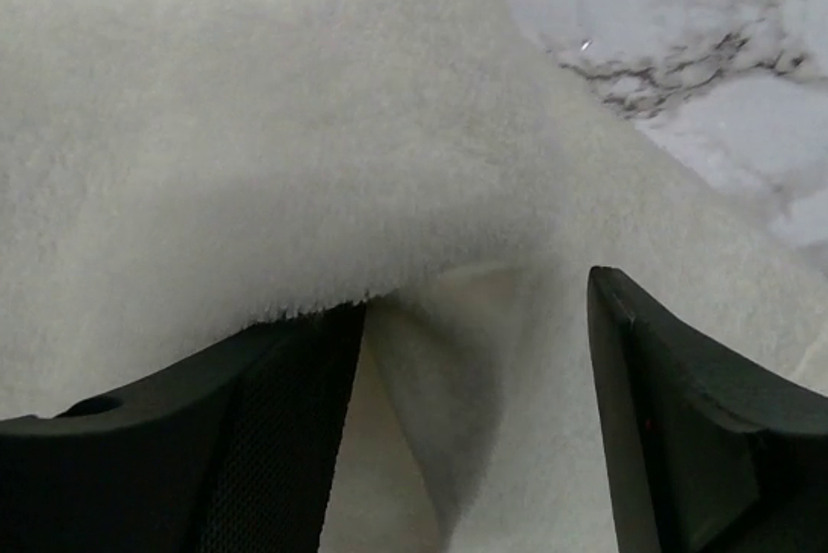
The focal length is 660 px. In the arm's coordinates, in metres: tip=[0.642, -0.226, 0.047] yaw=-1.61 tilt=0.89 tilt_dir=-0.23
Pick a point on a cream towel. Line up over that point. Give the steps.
Cream towel: at (219, 121)
Spot straight below the gripper: (466, 275)
Error right in the image ~ -0.056 m
Error up in the image ~ 0.037 m
Image right, in the arm's axes = (cos(yaw), sin(yaw)) = (cos(-1.61), sin(-1.61)) = (-0.039, -0.999)
Image up, in the arm's axes = (-sin(yaw), cos(yaw)) = (0.999, -0.039)
Move = error right * image right + error up * image up = -0.056 * (-0.039, -0.999) + 0.037 * (0.999, -0.039) = (0.039, 0.055) m
New position = tip + move = (0.642, -0.226) + (0.039, 0.055) = (0.681, -0.171) m
Length of the move = sqrt(0.039**2 + 0.055**2) = 0.067 m
Lined up before the move (within 0.02 m)? 0.067 >= 0.02, so no
